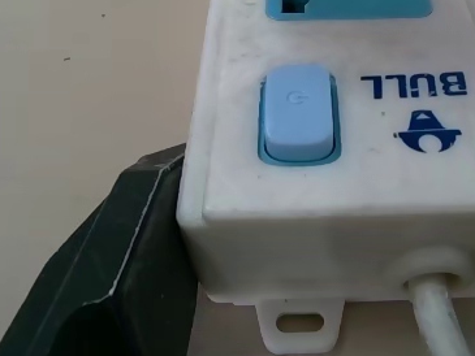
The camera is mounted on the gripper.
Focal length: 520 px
1. The pale blue switch width?
1.0 centimeters
2. I want to know how far the pale blue switch at (298, 108) is from the power strip at (365, 160).
1.2 centimeters
